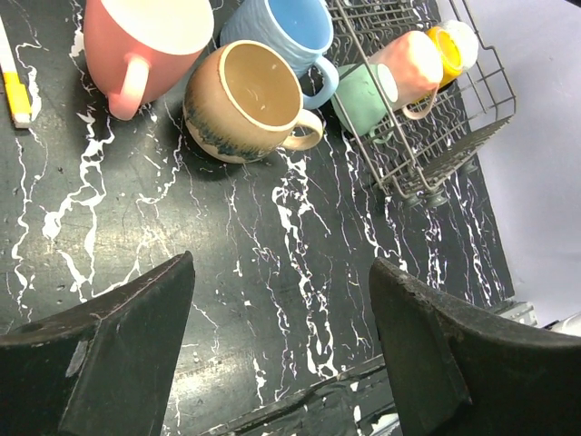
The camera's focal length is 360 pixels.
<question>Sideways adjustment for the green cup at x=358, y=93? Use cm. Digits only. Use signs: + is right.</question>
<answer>+9.0</answer>
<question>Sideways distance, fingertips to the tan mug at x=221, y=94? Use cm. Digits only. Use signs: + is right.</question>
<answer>-4.9</answer>
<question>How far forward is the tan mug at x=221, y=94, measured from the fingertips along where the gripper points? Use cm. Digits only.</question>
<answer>17.3</answer>
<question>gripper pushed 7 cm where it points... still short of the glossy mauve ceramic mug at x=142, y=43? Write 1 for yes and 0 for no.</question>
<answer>1</answer>
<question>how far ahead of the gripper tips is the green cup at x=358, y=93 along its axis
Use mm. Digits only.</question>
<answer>320</answer>
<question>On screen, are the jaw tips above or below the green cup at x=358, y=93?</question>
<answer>below</answer>
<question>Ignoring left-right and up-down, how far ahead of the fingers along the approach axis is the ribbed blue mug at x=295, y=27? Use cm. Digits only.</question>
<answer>34.8</answer>
